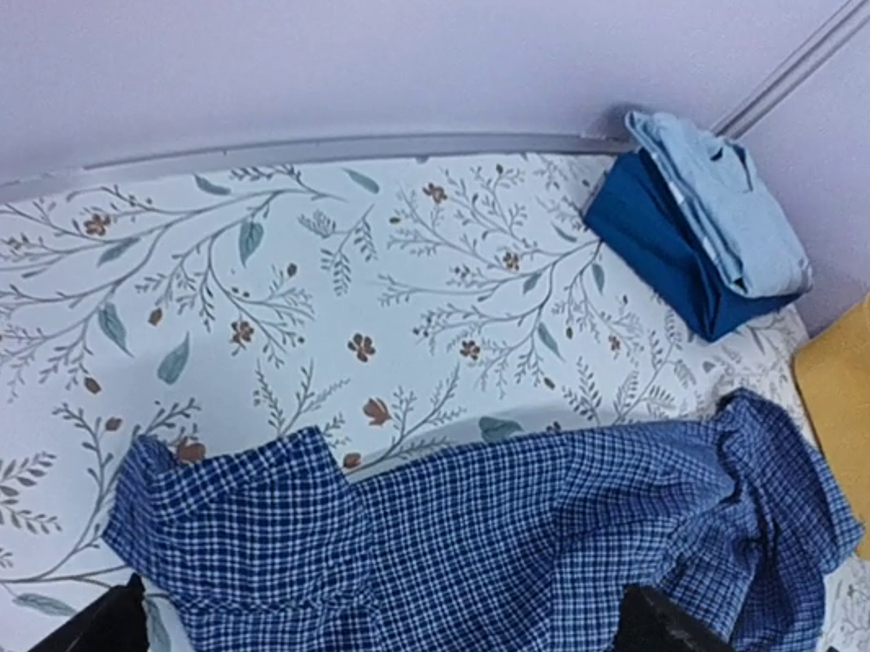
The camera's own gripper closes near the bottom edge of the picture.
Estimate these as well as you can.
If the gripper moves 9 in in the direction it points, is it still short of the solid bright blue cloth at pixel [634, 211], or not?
Yep
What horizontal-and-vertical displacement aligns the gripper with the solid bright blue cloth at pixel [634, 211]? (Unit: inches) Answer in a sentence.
To face the solid bright blue cloth at pixel [634, 211] head-on, the hand should translate 8.4 in to the right and 0.1 in up.
